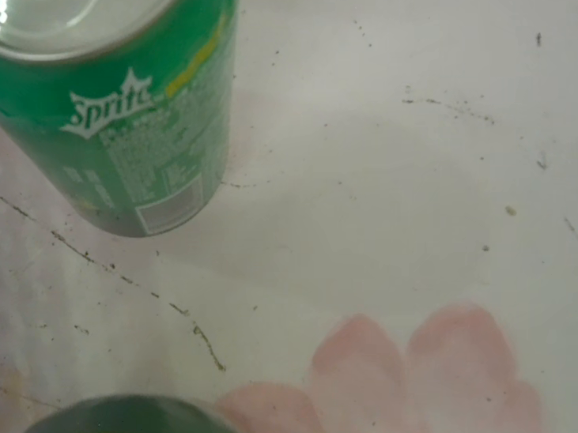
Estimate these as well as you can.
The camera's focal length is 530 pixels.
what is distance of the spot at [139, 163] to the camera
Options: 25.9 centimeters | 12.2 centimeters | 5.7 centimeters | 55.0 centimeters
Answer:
12.2 centimeters
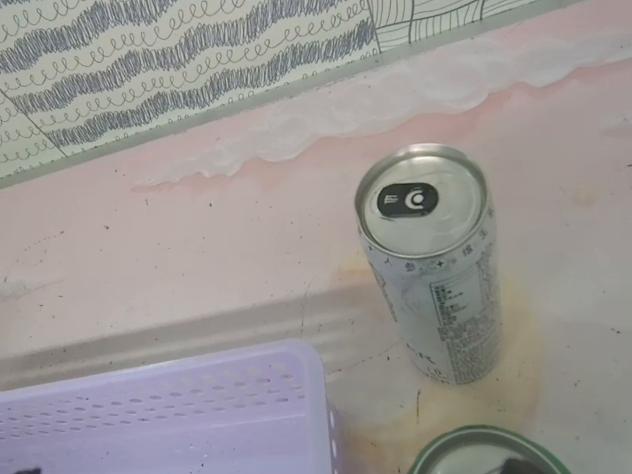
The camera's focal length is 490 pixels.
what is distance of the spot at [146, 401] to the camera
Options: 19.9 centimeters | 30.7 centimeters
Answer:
30.7 centimeters
